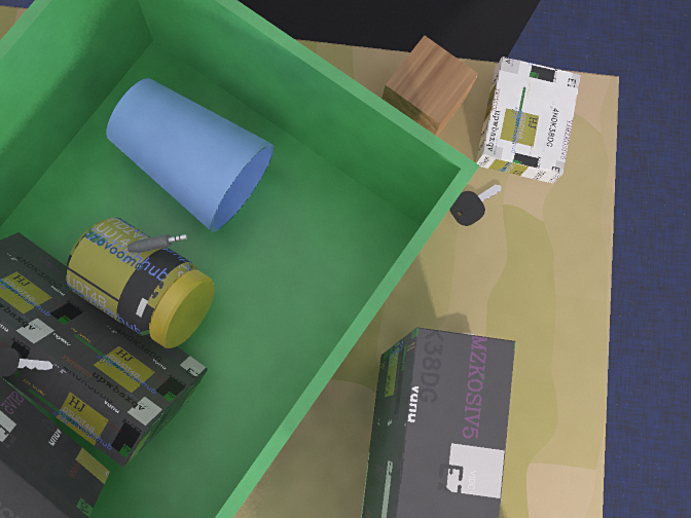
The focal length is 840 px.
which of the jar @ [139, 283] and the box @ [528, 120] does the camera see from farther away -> box
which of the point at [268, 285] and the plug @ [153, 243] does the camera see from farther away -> point at [268, 285]
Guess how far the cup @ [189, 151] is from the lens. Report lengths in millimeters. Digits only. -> 629
